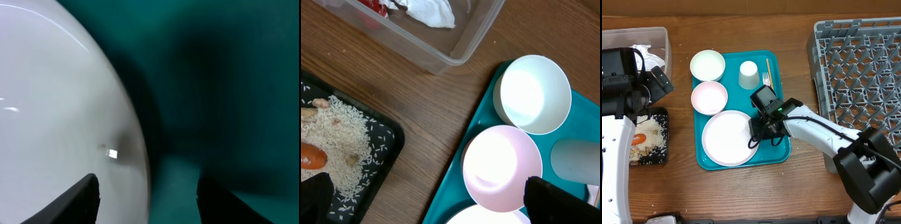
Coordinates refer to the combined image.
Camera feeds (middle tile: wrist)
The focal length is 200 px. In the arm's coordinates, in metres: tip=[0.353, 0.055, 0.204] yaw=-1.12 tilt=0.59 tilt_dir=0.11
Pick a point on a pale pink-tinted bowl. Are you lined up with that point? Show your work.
Pale pink-tinted bowl: pixel (502, 167)
Going straight down, the gripper lands at: (398, 148)
Error right in the image ≈ 0.165 m
Error up in the image ≈ -0.031 m
Image right, in the arm's axes = (cos(yaw), sin(yaw)) = (cos(-1.12), sin(-1.12)) = (0.436, -0.900)
Image up, in the arm's axes = (-sin(yaw), cos(yaw)) = (0.900, 0.436)
Move = error right · image right + error up · image up = 0.165 · (0.436, -0.900) + (-0.031) · (0.900, 0.436) = (0.044, -0.162) m
Target = tip + move = (0.353, 0.055) + (0.044, -0.162) = (0.397, -0.107) m
Distance to move = √(0.044² + (-0.162)²) = 0.168 m
Lined up (within 0.02 m)? 0.168 ≥ 0.02, so no
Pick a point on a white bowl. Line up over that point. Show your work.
White bowl: pixel (532, 93)
Going straight down, the gripper lands at: (398, 148)
Error right in the image ≈ 0.227 m
Error up in the image ≈ 0.092 m
Image right, in the arm's axes = (cos(yaw), sin(yaw)) = (cos(-1.12), sin(-1.12)) = (0.436, -0.900)
Image up, in the arm's axes = (-sin(yaw), cos(yaw)) = (0.900, 0.436)
Move = error right · image right + error up · image up = 0.227 · (0.436, -0.900) + 0.092 · (0.900, 0.436) = (0.182, -0.164) m
Target = tip + move = (0.353, 0.055) + (0.182, -0.164) = (0.535, -0.109) m
Distance to move = √(0.182² + (-0.164)²) = 0.245 m
Lined up before moving (within 0.02 m)? 0.245 ≥ 0.02, so no
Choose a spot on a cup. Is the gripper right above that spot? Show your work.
Cup: pixel (590, 163)
Going straight down, the gripper lands at: (398, 148)
Error right in the image ≈ 0.268 m
Error up in the image ≈ -0.018 m
Image right, in the arm's axes = (cos(yaw), sin(yaw)) = (cos(-1.12), sin(-1.12)) = (0.436, -0.900)
Image up, in the arm's axes = (-sin(yaw), cos(yaw)) = (0.900, 0.436)
Move = error right · image right + error up · image up = 0.268 · (0.436, -0.900) + (-0.018) · (0.900, 0.436) = (0.101, -0.249) m
Target = tip + move = (0.353, 0.055) + (0.101, -0.249) = (0.454, -0.194) m
Distance to move = √(0.101² + (-0.249)²) = 0.269 m
Lined up (within 0.02 m)? 0.269 ≥ 0.02, so no
